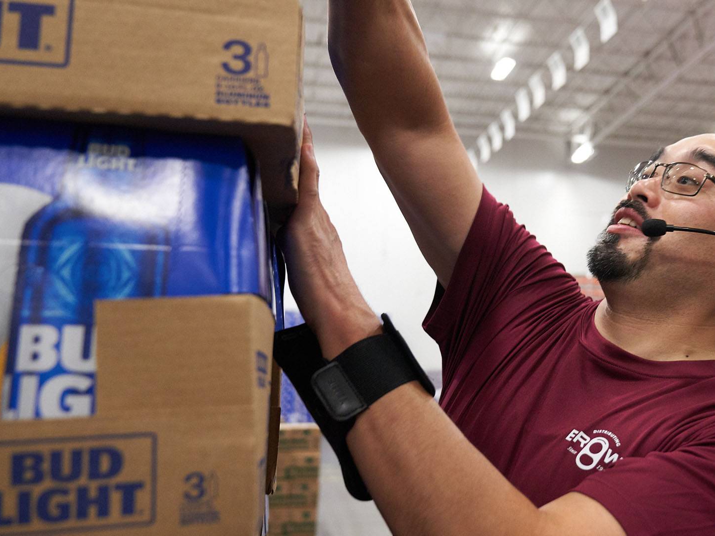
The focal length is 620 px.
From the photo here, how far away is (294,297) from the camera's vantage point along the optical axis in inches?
37.3

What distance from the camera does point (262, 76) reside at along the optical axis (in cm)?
66

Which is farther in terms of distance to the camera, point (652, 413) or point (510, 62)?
point (510, 62)

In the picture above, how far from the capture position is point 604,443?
3.57ft

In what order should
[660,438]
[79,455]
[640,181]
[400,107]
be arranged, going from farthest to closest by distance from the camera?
[640,181]
[400,107]
[660,438]
[79,455]

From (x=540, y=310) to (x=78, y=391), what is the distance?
1055mm

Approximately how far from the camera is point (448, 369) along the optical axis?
4.89 ft

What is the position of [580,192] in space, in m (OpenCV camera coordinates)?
(3.76, -1.28, 10.41)

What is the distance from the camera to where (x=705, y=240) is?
1.41m

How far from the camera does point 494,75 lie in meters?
8.16

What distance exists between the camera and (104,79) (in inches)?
24.8

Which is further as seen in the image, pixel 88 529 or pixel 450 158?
pixel 450 158

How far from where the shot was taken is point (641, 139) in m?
10.7

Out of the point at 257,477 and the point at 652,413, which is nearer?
the point at 257,477

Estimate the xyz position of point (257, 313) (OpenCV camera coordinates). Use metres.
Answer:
(-0.10, 0.05, 0.63)

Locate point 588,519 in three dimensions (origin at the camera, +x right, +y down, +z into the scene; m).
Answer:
(0.33, 0.35, 0.87)

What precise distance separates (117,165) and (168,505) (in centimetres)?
34

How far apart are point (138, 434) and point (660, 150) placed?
151cm

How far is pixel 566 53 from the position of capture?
817 centimetres

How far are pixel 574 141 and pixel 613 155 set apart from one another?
834 mm

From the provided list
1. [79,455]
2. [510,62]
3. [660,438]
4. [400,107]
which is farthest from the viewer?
[510,62]

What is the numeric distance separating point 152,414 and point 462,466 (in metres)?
0.43

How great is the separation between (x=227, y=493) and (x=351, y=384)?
0.97 ft
